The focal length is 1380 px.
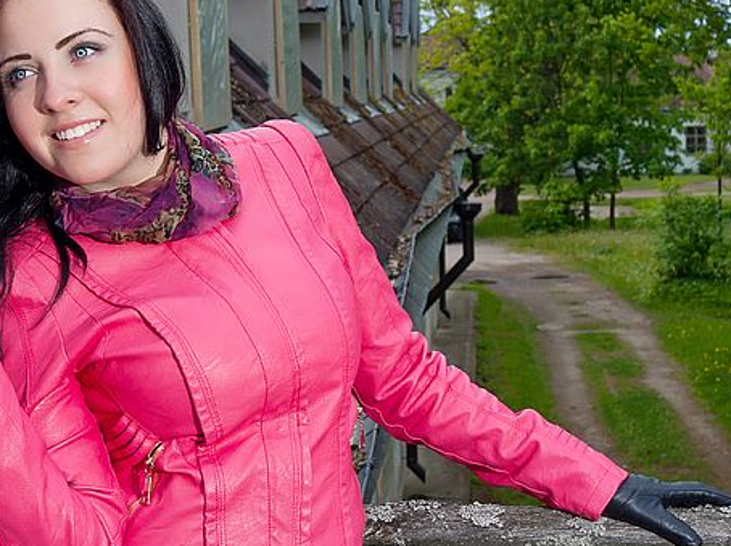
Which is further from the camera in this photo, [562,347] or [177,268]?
[562,347]

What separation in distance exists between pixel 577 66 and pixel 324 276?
3540 centimetres

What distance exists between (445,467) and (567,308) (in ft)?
35.3

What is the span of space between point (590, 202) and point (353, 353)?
132 feet

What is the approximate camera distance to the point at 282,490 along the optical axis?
5.56 ft

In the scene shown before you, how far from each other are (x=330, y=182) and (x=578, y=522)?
0.59m

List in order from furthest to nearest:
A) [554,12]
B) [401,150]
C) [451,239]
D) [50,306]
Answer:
[554,12] → [451,239] → [401,150] → [50,306]

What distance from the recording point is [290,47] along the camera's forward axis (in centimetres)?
949

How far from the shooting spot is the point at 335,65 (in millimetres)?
12415

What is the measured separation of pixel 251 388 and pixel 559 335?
68.1 feet

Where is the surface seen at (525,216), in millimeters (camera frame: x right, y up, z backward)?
(4493, 1586, -39015)

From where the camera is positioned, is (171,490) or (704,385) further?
(704,385)

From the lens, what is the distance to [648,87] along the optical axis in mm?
36083

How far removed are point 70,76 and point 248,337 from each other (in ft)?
1.32

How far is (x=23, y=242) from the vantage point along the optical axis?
1691mm

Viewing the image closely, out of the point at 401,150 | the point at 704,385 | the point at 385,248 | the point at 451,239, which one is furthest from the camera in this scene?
the point at 451,239

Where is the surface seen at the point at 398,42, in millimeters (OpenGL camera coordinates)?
(589, 4134, -24785)

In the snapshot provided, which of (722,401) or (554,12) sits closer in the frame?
(722,401)

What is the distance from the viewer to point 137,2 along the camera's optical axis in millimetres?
1786

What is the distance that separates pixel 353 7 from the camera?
1480cm

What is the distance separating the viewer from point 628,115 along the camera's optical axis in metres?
35.8

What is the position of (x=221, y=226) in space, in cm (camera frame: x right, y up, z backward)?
(-18, 6, -176)

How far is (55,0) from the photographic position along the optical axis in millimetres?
1728
